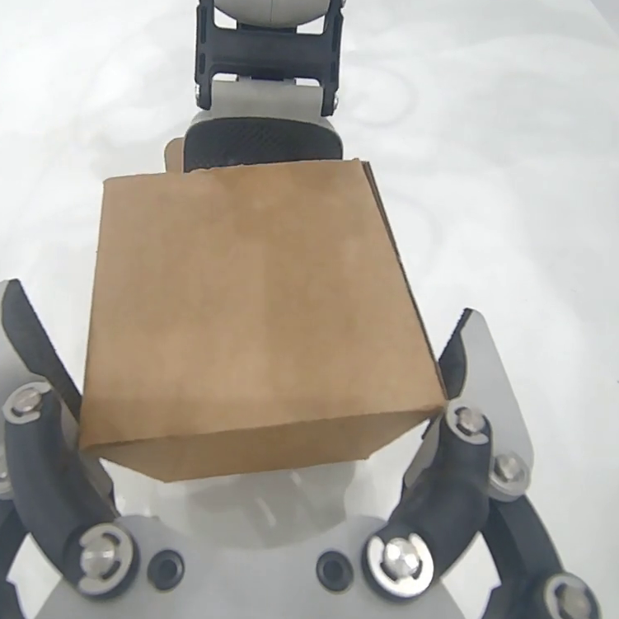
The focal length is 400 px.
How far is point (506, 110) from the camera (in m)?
0.27
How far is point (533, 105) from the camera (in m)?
0.27
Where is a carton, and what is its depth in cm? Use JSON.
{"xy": [255, 314], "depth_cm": 9.7}
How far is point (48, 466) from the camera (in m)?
0.07
